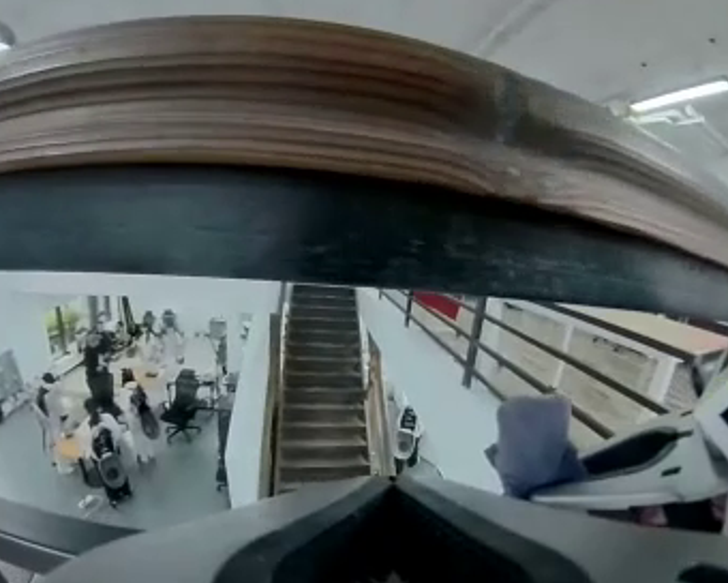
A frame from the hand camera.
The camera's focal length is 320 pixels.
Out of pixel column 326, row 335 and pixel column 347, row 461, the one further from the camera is pixel column 326, row 335.
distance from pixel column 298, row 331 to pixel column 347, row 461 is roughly two hundred thirty-eight centimetres
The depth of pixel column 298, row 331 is five hundred fifty-two centimetres.
